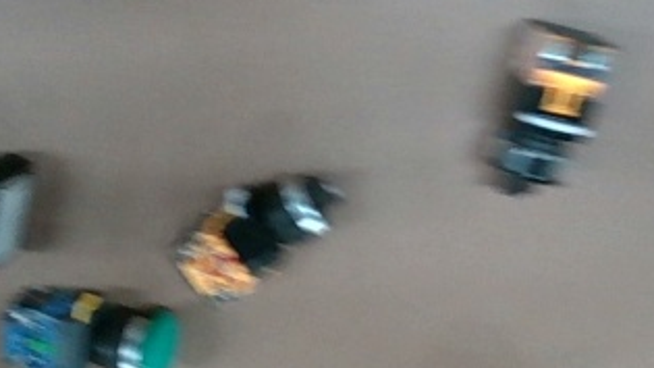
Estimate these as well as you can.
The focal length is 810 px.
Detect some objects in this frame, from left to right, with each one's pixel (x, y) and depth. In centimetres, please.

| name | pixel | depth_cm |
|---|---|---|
| small toy truck | [225, 256] | 36.6 |
| small toy truck | [559, 75] | 33.4 |

